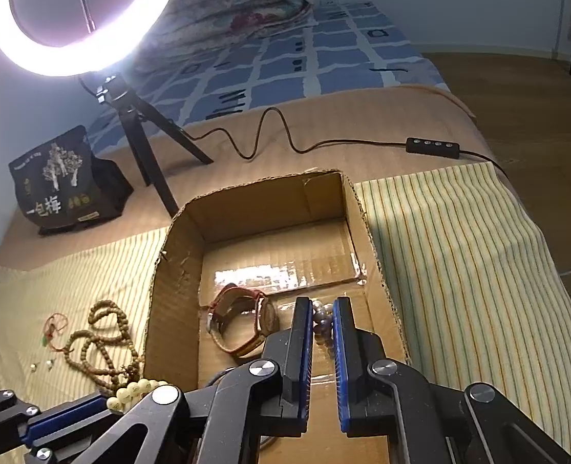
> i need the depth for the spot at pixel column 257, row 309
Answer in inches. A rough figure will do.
approx. 10 inches
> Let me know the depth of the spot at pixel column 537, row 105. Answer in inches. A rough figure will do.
approx. 35 inches
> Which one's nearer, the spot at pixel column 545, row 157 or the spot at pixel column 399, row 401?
the spot at pixel column 399, row 401
